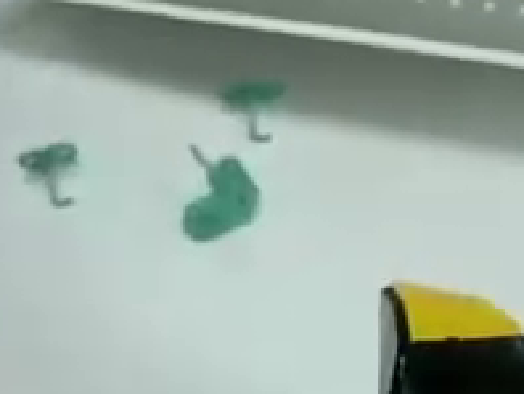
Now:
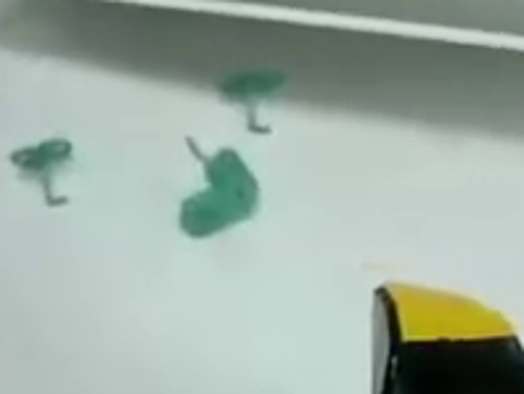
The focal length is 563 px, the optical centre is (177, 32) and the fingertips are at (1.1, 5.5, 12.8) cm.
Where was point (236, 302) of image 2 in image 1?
[238, 305]
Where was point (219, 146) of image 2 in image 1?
[221, 153]
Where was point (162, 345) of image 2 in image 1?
[166, 345]
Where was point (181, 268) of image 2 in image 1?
[184, 271]
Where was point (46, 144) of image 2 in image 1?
[52, 147]
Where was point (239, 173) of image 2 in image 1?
[241, 180]
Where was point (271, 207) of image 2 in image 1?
[271, 213]
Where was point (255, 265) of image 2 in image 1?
[257, 270]
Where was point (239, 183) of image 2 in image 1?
[241, 190]
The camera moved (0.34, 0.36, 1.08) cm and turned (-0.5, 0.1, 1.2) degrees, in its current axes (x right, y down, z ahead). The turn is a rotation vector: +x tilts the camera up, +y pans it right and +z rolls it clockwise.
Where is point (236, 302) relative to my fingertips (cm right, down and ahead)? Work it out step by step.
Match in image 1: (238, 305)
Lens distortion: too large to triangulate
Depth ≈ 26.9 cm
Right of the camera ≈ 3.1 cm
Down from the camera ≈ 14.2 cm
Offset = (right, down, depth) − fingertips = (3.1, 14.2, 26.9) − (1.1, 5.5, 12.8) = (2.0, 8.7, 14.1) cm
Would the fingertips close on that exact spot? no
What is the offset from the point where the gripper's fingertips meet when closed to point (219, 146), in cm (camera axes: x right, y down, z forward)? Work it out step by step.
Match in image 1: (221, 153)
Lens distortion: small
Without the rotation = (221, 153) rotated by (0.5, -0.1, -1.2) degrees = (222, 147)
Shift in x = 222 − 219 = 3 px, too small to triangulate
Depth ≈ 35.9 cm
Right of the camera ≈ 2.8 cm
Down from the camera ≈ 7.4 cm
Offset = (right, down, depth) − fingertips = (2.8, 7.4, 35.9) − (1.1, 5.5, 12.8) = (1.7, 1.9, 23.1) cm
Would the fingertips close on that exact spot? no
